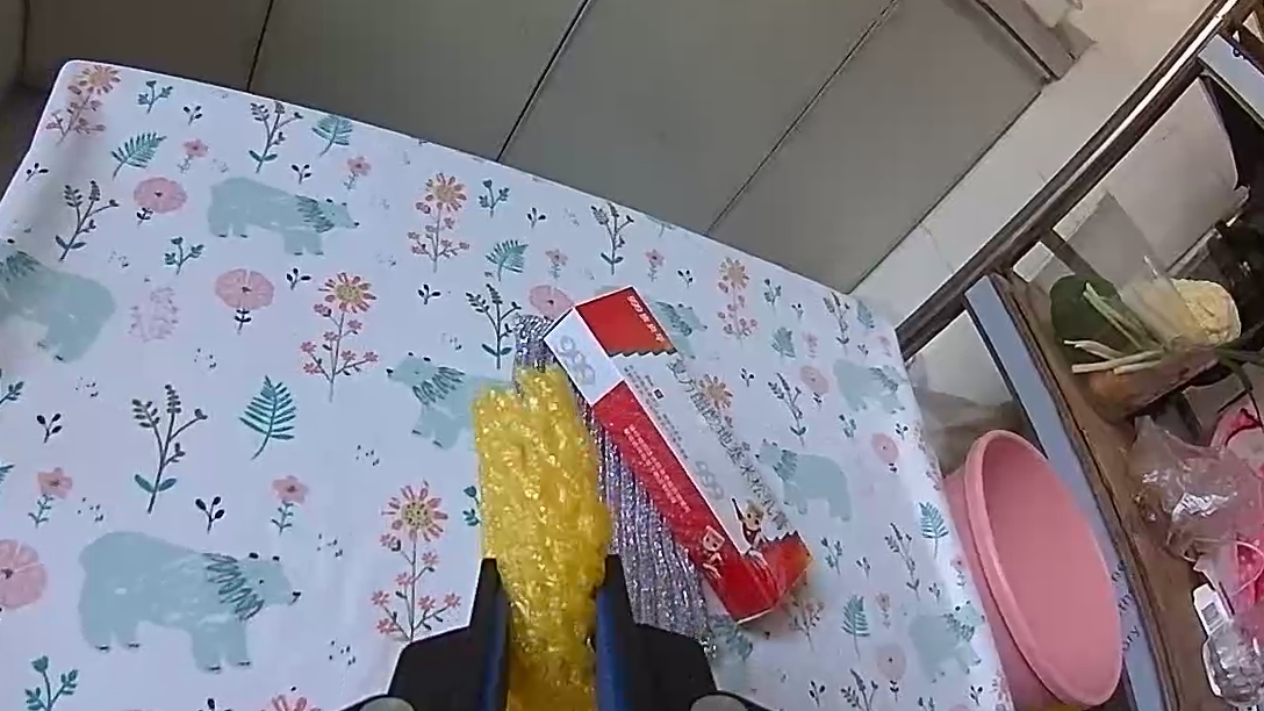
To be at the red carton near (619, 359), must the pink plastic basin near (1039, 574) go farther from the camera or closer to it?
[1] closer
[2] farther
[1] closer
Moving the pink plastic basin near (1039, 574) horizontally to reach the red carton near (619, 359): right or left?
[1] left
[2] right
[1] left
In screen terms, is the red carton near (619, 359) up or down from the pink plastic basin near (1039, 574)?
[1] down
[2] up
[2] up
